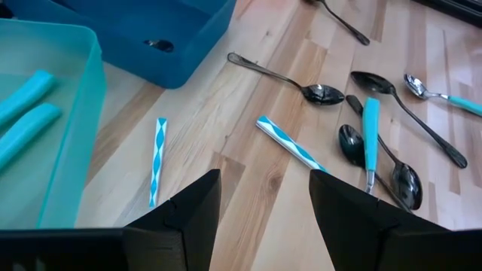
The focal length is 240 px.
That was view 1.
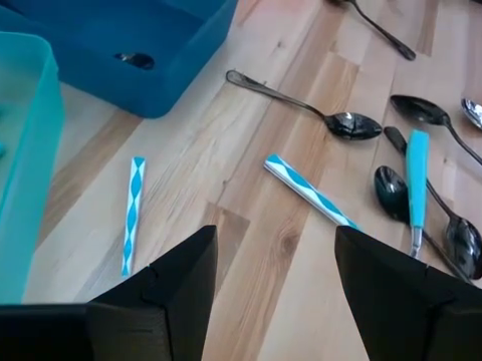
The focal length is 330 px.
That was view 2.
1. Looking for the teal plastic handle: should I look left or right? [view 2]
right
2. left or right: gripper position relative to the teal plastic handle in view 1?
left
